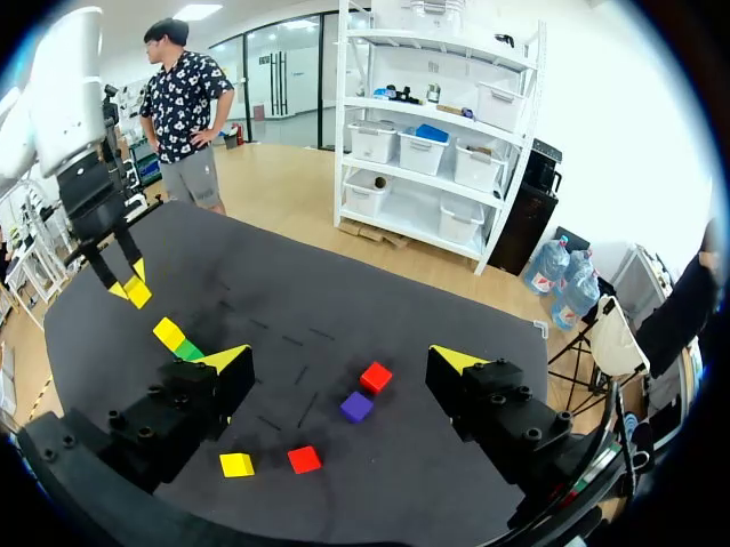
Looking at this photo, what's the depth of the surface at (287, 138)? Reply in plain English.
Looks like 3163mm.
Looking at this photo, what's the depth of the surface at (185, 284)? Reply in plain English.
Looks like 399mm.
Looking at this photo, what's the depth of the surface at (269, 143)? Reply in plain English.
Looks like 3305mm.
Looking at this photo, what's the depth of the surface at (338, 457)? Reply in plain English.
Looks like 236mm.
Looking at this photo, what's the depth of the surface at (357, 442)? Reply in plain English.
Looks like 254mm.
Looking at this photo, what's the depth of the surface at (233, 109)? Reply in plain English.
Looks like 2896mm.
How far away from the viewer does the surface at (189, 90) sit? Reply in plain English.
614mm or so.
